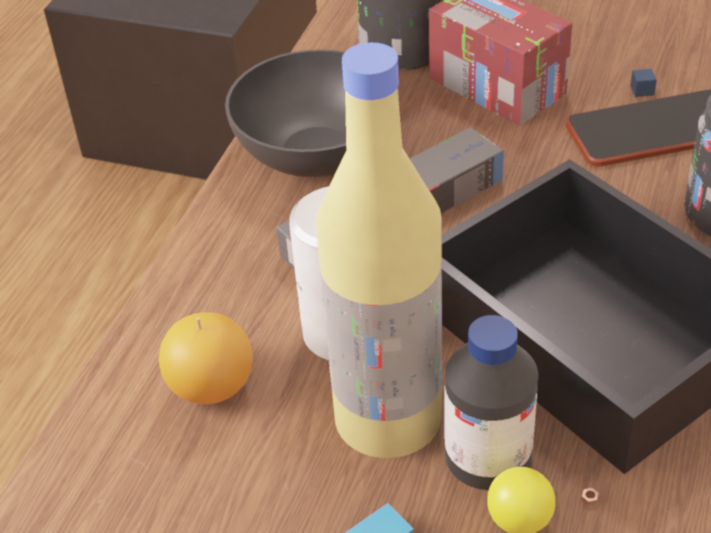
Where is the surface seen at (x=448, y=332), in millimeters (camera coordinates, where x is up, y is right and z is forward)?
(-50, 70, 914)

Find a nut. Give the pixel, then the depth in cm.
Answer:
(592, 493), 79.9 cm

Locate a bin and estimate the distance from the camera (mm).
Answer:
[591,306], 922 mm

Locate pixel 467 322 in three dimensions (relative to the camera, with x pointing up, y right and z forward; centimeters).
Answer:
(-4.1, 8.2, 88.6)

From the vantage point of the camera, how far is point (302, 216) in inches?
32.83

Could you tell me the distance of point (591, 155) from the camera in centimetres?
104.6

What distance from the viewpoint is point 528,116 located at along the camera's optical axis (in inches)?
43.16

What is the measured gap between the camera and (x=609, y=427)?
0.799 meters

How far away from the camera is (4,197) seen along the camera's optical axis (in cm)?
254.6

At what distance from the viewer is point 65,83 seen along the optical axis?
2493 millimetres

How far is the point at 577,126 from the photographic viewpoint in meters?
1.077

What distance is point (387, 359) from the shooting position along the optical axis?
76.2 cm

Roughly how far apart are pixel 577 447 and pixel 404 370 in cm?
14.5

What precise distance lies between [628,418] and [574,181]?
0.811 feet

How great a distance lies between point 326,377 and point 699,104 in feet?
1.479

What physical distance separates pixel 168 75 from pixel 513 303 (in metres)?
1.587

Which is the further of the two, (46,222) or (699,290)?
(46,222)

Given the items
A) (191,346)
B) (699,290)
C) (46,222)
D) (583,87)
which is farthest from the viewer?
(46,222)

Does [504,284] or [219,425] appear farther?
[504,284]
